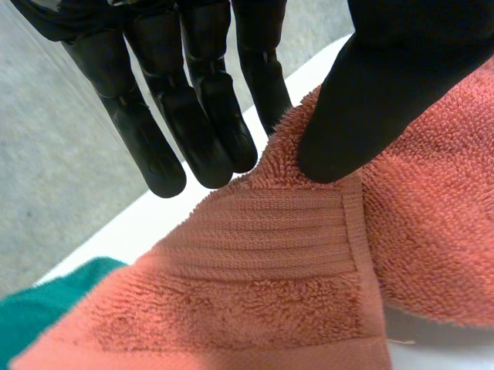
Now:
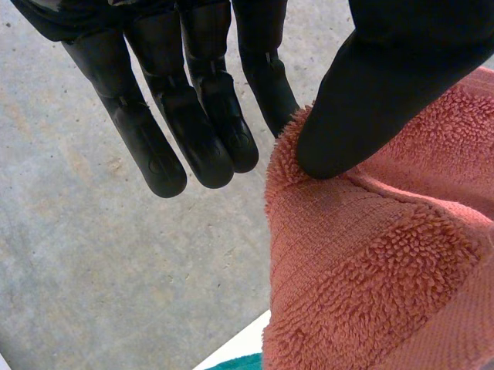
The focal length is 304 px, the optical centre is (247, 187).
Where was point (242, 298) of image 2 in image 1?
[63, 225]
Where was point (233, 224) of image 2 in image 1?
[39, 143]
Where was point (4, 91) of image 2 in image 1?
out of view
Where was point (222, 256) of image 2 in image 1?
[29, 181]
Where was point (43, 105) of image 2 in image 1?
out of view
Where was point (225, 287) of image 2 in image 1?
[38, 215]
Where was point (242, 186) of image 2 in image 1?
[46, 96]
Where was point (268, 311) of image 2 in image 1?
[95, 234]
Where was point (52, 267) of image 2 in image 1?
out of view
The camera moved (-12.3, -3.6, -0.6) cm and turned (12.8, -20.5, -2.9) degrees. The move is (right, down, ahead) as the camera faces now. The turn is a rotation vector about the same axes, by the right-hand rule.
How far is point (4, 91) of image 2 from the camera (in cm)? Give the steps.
In image 1: out of view, so can't triangulate
Estimated depth ≈ 56.0 cm
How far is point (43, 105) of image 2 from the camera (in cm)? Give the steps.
In image 1: out of view, so can't triangulate
Estimated depth ≈ 57.1 cm
